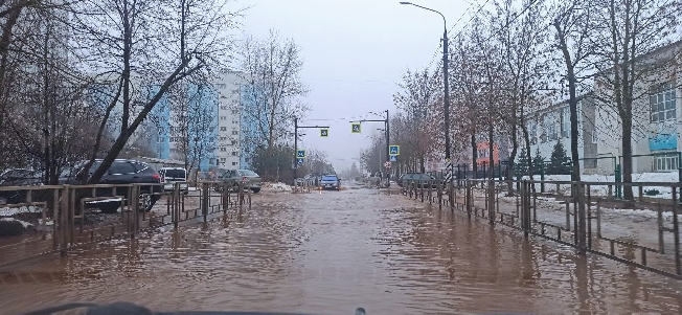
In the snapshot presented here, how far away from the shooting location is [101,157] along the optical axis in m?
19.6

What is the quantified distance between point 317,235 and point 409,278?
5082mm

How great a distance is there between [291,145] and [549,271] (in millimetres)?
56181

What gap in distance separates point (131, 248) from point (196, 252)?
136 centimetres

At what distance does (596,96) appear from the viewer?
875 inches

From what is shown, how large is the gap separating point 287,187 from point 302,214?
27.5m

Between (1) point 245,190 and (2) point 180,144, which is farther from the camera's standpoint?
(2) point 180,144

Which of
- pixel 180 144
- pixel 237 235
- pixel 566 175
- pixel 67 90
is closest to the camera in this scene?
pixel 237 235

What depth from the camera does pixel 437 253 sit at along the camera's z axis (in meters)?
9.80

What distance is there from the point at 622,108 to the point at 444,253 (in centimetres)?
1377

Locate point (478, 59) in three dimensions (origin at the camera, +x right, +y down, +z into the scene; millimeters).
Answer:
(7262, -5191, 32438)

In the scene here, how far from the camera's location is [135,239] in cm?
1180

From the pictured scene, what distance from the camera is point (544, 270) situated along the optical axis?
8.12 meters

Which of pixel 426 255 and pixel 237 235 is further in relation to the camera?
pixel 237 235

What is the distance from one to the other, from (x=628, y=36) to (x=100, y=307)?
67.7ft

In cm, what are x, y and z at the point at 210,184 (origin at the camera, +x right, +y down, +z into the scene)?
(-359, 75, 1692)

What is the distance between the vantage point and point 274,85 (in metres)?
53.9

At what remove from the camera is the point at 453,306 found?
6.02 m

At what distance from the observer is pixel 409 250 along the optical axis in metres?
10.2

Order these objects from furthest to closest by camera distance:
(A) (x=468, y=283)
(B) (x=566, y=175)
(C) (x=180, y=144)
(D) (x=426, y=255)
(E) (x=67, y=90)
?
(C) (x=180, y=144) → (B) (x=566, y=175) → (E) (x=67, y=90) → (D) (x=426, y=255) → (A) (x=468, y=283)

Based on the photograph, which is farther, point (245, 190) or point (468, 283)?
point (245, 190)

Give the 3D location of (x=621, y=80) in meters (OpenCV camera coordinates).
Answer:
(9.21, -2.54, 20.14)

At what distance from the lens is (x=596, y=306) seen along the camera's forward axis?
19.6 feet
